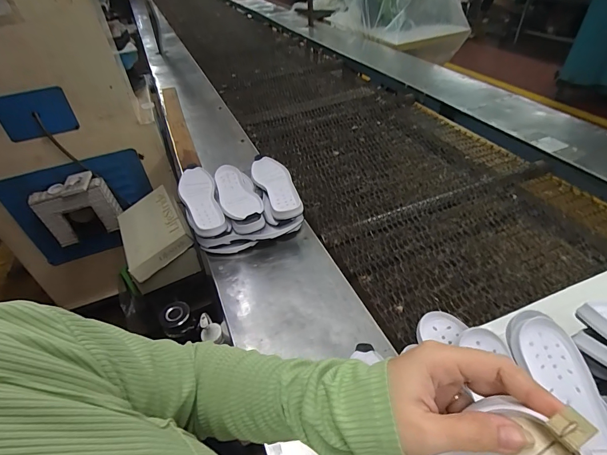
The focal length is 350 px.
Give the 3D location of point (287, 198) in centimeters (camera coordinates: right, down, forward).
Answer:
(-4.0, -7.2, 85.4)

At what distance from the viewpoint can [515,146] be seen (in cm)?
119.4

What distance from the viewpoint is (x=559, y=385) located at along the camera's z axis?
1.537 feet

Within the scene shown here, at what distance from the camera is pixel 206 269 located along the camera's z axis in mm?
1175

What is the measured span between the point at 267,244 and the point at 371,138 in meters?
0.647

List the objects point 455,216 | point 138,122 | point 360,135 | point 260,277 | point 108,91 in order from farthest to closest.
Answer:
point 360,135 → point 138,122 → point 108,91 → point 455,216 → point 260,277

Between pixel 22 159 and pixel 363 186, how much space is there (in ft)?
3.522

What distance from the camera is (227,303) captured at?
2.385 ft

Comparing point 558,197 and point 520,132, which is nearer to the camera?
point 558,197

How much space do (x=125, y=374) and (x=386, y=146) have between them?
117.2 cm

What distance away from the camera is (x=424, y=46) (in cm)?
217.4

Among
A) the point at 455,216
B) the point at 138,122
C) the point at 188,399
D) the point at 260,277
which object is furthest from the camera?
the point at 138,122

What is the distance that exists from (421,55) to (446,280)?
1927 millimetres

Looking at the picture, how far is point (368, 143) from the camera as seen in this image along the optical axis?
4.146 feet

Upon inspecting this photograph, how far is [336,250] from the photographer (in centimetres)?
86.9

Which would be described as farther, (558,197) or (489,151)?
(489,151)

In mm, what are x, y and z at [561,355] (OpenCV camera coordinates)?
(346, 172, 487)

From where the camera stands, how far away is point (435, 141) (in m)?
1.254

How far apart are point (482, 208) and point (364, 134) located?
0.534 m

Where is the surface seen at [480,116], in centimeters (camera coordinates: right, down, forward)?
(67.3, -42.3, 135.6)

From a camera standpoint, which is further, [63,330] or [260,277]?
[260,277]

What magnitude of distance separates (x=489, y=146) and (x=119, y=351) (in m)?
1.276

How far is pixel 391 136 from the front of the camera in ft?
4.298
